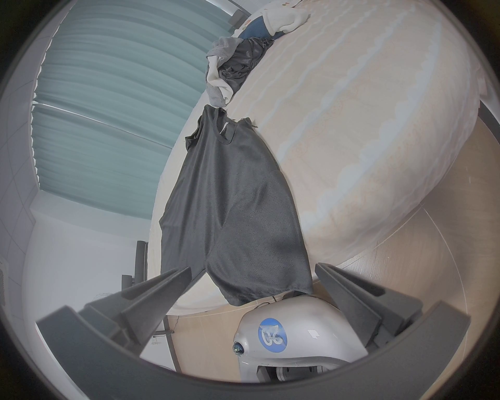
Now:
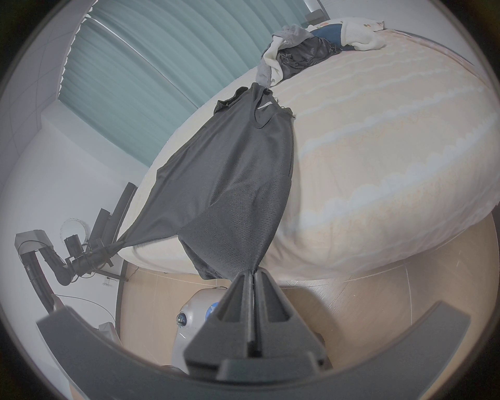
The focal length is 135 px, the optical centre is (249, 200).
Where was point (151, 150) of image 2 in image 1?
[146, 203]
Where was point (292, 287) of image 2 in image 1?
hidden
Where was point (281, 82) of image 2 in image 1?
[233, 97]
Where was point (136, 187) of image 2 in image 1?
[146, 242]
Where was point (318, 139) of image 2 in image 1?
[287, 141]
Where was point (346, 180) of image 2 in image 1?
[326, 171]
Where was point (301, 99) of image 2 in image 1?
[257, 107]
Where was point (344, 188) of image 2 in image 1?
[327, 180]
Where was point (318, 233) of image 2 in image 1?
[321, 230]
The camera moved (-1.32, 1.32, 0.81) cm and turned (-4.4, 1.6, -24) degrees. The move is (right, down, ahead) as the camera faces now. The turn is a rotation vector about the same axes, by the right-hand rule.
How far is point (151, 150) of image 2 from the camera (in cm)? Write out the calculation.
Match in image 1: (146, 203)
Lens distortion: too large to triangulate
Depth by eye ≈ 194.4 cm
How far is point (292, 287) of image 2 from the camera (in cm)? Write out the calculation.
Match in image 1: hidden, so can't triangulate
Depth by eye ≈ 43.3 cm
